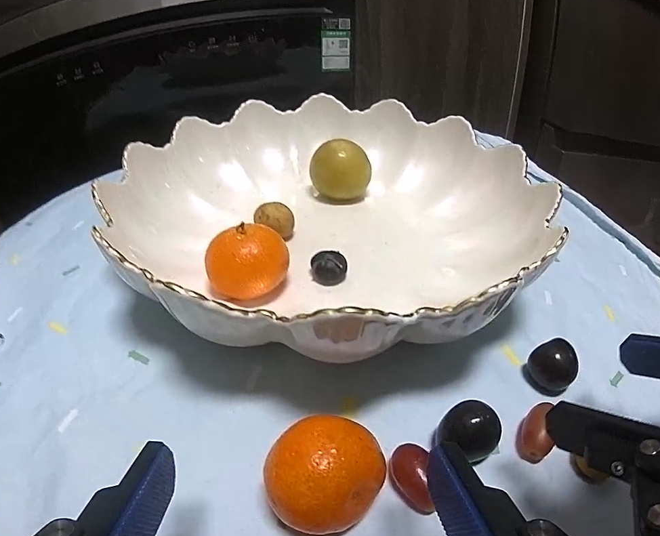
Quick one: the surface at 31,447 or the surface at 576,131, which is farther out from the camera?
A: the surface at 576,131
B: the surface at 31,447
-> A: the surface at 576,131
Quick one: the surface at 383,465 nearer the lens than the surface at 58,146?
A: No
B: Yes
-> B: Yes
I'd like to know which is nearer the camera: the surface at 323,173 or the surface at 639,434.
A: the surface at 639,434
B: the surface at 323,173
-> A: the surface at 639,434
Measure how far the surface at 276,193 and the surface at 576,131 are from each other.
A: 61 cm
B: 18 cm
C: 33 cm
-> A: 61 cm
